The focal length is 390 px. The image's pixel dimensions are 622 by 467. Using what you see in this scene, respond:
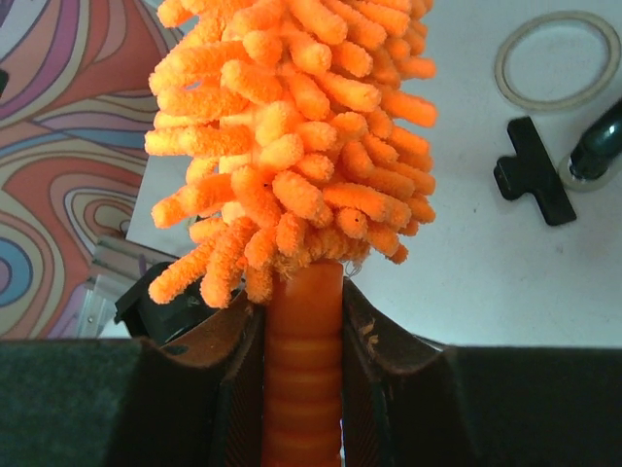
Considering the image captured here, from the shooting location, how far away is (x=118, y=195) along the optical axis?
24.51 inches

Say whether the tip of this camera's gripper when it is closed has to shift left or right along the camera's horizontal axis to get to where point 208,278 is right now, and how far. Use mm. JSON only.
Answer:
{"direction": "left", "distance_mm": 25}

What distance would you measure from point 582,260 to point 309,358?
0.296 meters

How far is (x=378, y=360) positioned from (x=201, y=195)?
6.3 cm

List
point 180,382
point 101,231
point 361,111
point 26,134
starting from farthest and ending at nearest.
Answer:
point 101,231 → point 26,134 → point 361,111 → point 180,382

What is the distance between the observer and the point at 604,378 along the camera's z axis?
0.109 feet

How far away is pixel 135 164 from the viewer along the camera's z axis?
0.637 metres

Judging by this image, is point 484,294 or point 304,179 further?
point 484,294

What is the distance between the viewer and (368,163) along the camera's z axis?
4.22 inches

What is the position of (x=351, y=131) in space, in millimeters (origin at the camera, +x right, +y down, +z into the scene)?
(11, -29, 104)

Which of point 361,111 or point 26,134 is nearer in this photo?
point 361,111

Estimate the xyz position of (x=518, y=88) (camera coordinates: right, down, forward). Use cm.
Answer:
(19.1, -13.7, 34.9)

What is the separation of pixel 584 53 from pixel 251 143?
0.363 meters

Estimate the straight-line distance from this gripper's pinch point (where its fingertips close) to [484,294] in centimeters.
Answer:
24.3

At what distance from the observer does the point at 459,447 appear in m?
0.036

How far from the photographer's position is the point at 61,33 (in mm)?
512

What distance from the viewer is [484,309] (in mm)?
332

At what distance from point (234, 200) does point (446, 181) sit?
0.303m

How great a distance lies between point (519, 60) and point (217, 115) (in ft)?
1.173

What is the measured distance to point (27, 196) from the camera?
514 millimetres

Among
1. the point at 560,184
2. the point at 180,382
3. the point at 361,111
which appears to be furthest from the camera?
the point at 560,184

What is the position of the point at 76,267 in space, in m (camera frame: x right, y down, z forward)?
(-0.359, 0.045, 0.587)

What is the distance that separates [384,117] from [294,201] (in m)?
0.040

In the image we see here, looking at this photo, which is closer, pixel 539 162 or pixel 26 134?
pixel 539 162

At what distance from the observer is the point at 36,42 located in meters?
0.491

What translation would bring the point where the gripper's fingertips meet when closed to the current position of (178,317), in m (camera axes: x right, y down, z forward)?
(-0.106, 0.048, 0.165)

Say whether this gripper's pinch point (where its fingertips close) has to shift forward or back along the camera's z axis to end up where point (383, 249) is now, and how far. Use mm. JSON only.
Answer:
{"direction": "back", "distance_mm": 34}
